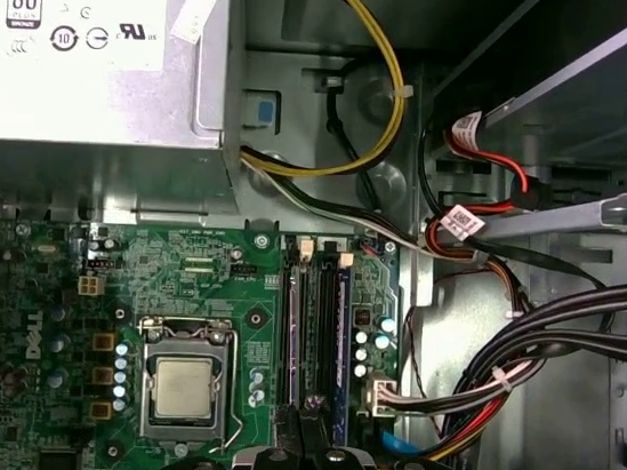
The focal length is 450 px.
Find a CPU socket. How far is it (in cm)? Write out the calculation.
Location: (189, 369)
Edges: (184, 441), (188, 319)
Apparent size = √((188 - 184)² + (441 - 319)²) = 122 px
True size ≈ 6.6 cm
Depth = focal length × true size / apparent size = 450 × 6.6 / 122 = 24.3 cm
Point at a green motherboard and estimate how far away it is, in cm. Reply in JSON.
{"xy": [110, 326], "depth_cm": 24.9}
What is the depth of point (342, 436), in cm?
22.3
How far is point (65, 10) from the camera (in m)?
0.113
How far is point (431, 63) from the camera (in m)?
0.267
